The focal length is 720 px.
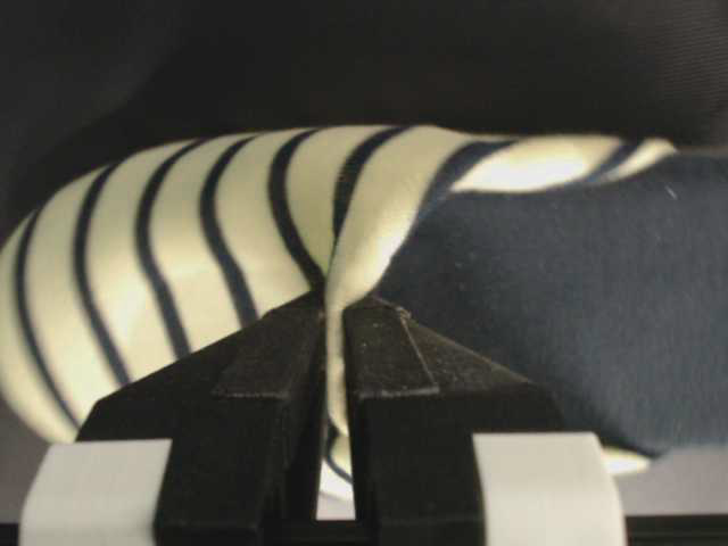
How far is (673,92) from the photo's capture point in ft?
0.635

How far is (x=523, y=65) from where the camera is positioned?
7.73 inches

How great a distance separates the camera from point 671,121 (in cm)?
19.6
